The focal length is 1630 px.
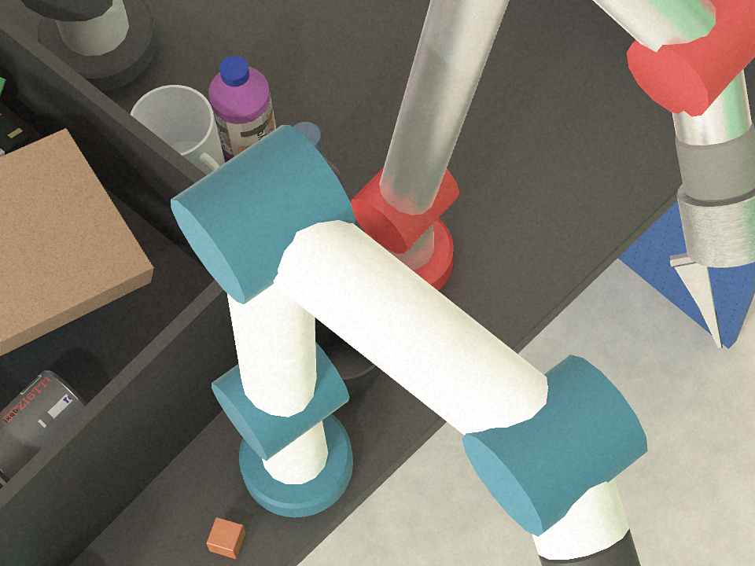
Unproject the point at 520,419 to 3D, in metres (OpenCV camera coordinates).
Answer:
(0.094, 0.090, 1.082)

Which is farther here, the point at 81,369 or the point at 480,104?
the point at 480,104

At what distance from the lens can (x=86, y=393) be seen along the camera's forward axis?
1.695 metres

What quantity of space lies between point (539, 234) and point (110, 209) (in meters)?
0.471

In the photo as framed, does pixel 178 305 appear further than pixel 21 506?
Yes

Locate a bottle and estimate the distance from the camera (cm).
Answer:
[241, 105], 171.6 cm

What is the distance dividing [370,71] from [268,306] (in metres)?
0.728

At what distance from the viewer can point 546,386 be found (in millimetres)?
1097

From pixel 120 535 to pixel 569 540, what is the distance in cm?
66.2

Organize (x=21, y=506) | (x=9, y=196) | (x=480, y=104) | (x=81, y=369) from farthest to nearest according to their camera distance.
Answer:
(x=480, y=104) → (x=81, y=369) → (x=9, y=196) → (x=21, y=506)

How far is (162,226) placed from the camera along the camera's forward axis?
1752 millimetres

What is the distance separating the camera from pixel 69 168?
158.1 centimetres

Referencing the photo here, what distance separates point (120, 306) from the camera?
1738mm

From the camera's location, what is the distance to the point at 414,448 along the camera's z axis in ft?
5.496

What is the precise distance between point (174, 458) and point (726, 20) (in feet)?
2.479

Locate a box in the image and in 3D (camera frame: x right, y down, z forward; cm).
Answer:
(59, 241), at (-30.1, -3.9, 154.7)

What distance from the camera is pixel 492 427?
1086 mm

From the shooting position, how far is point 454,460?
2.560 metres

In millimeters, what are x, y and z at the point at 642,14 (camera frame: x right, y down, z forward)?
(188, -190, 1155)
